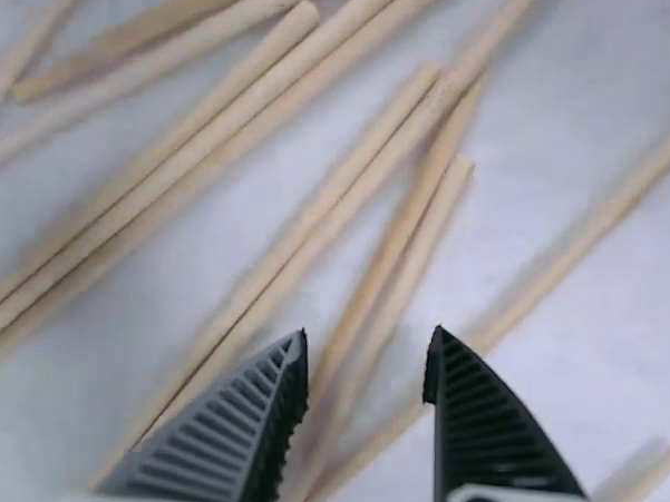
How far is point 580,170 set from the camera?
0.435ft

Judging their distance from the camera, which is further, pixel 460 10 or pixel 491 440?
pixel 460 10

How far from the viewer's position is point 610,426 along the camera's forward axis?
154 millimetres

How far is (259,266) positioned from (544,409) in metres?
0.10

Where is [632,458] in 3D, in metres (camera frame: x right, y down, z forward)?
(0.093, 0.065, 0.156)

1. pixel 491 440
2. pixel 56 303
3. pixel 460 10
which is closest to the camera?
pixel 491 440

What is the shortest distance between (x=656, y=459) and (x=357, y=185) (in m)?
0.13

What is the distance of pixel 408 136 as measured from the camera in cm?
13.5

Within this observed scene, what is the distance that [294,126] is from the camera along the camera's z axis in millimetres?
140

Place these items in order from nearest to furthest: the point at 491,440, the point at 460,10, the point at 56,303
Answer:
1. the point at 491,440
2. the point at 460,10
3. the point at 56,303

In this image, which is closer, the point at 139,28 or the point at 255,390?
the point at 255,390

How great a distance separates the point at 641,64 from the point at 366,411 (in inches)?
4.93

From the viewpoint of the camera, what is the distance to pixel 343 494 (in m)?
0.18

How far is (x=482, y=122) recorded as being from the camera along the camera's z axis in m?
0.13

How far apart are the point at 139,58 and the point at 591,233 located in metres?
0.13

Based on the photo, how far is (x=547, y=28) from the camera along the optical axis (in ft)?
0.40

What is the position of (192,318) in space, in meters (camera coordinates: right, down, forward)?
(-0.046, 0.022, 0.163)

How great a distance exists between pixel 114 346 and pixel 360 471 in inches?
3.70

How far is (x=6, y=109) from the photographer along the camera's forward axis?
147 millimetres

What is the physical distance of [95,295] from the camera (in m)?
0.17

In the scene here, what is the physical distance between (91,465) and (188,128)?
0.13 metres

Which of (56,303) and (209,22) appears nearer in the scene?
(209,22)

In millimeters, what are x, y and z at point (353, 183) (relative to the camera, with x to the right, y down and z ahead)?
(5, -19, 141)
